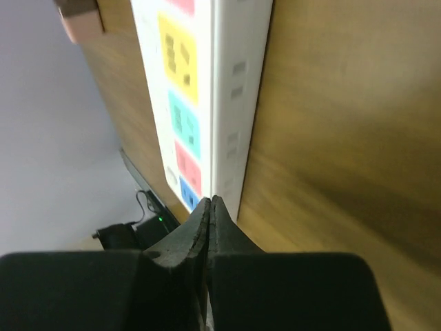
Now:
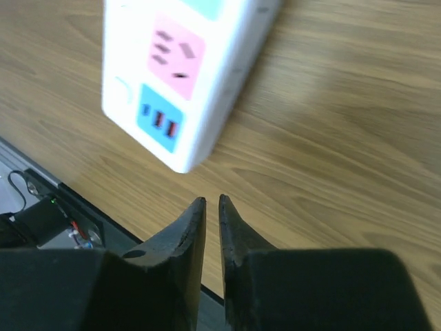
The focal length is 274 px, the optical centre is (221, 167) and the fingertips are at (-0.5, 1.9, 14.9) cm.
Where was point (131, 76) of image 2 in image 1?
[174, 169]
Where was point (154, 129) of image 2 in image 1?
[191, 205]
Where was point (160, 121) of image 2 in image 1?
[192, 200]
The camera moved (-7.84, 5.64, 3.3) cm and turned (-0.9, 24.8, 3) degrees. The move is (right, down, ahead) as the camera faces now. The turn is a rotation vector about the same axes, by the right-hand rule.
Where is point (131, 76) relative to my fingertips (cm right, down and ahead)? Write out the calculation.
Match in image 1: (174, 169)
Lens distortion: small
With the camera's turn undone = (174, 169) rotated by (0.9, -24.8, -3) degrees = (33, 171)
Disparity in x = 33 - 131 = -98 px
Pixels from centre = 33 - 221 = -188 px
Depth = (focal length * move right - pixels from centre * move ahead) / disparity = (274 * (-7.84) - (-188) * 3.3) / (-98) = (-2148.16 - (-620.4)) / (-98) = -1527.76 / (-98) = 15.6 cm
Right of the camera = (x - centre x) * depth / focal length = (131 - 221) * 15.6 / 274 = -5.1 cm
Down from the camera = (y - centre y) * depth / focal length = (76 - 167) * 15.6 / 274 = -5.2 cm
From the fingertips = (right, down, depth) - fingertips = (-5.1, -5.2, 15.6) - (-0.5, 1.9, 14.9) = (-4.6, -7.1, 0.7) cm
Between the fingers? no
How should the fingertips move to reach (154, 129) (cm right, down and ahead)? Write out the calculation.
Match in image 1: (191, 205)
Lens distortion: small
With the camera's turn undone = (191, 205) rotated by (0.9, -24.8, -3) degrees = (59, 211)
Disparity in x = 59 - 154 = -95 px
Pixels from centre = 59 - 221 = -162 px
Depth = (focal length * move right - pixels from centre * move ahead) / disparity = (274 * (-7.84) - (-162) * 3.3) / (-95) = (-2148.16 - (-534.6)) / (-95) = -1613.56 / (-95) = 17.0 cm
Right of the camera = (x - centre x) * depth / focal length = (154 - 221) * 17.0 / 274 = -4.2 cm
Down from the camera = (y - centre y) * depth / focal length = (129 - 167) * 17.0 / 274 = -2.4 cm
From the fingertips = (right, down, depth) - fingertips = (-4.2, -2.4, 17.0) - (-0.5, 1.9, 14.9) = (-3.7, -4.3, 2.1) cm
Between the fingers? no
